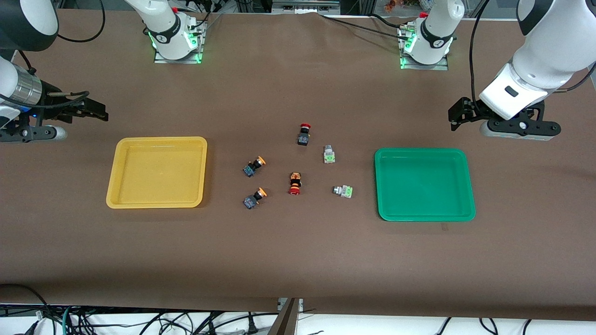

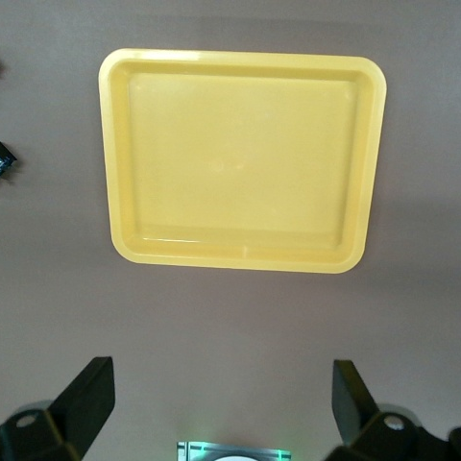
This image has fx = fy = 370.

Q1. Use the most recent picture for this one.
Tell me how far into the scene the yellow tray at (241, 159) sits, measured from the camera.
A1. 48.1 cm

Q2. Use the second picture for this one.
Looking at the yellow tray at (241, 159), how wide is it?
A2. 33.5 cm

